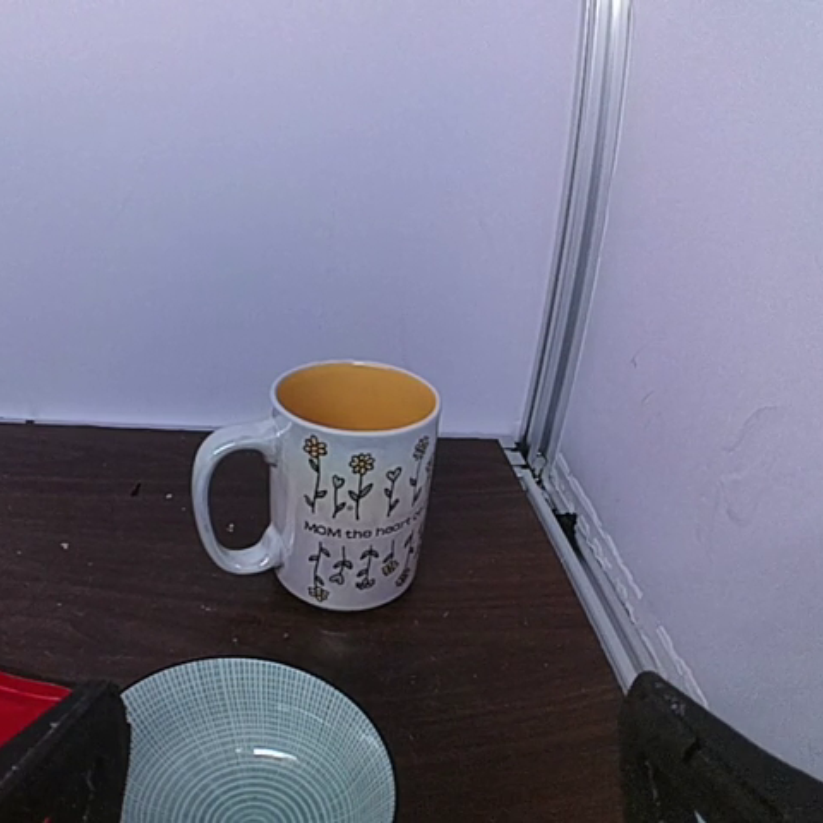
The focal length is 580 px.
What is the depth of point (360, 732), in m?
0.190
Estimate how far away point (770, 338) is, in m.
0.257
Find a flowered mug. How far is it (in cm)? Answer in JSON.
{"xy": [354, 480], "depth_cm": 27.8}
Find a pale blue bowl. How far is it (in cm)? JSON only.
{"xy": [254, 746], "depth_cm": 20.4}
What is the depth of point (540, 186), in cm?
45.0
